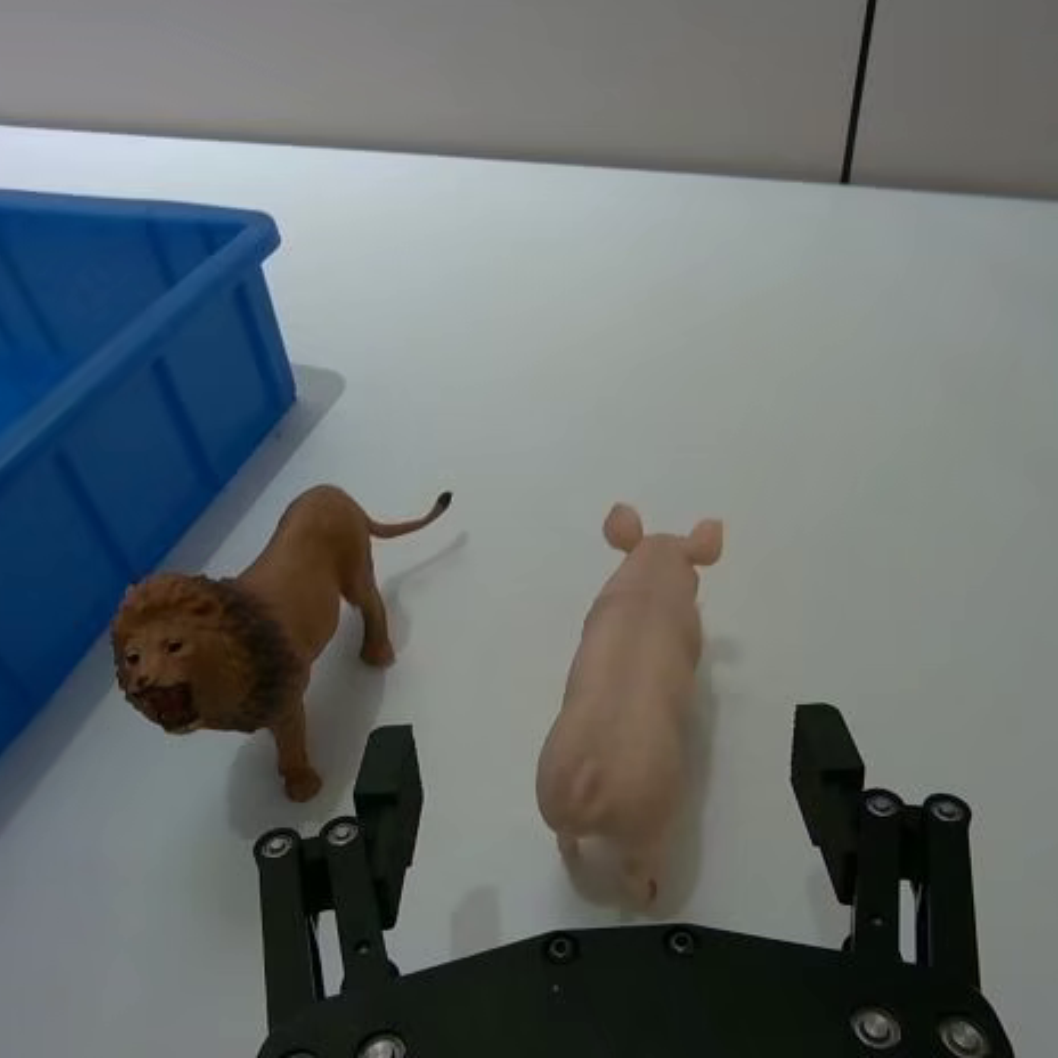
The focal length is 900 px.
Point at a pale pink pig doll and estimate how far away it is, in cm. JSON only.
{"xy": [630, 682], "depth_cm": 18.8}
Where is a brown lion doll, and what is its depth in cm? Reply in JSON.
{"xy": [254, 614], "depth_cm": 19.2}
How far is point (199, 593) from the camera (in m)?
0.18
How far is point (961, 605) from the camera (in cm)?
26.4
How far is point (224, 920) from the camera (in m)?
0.20
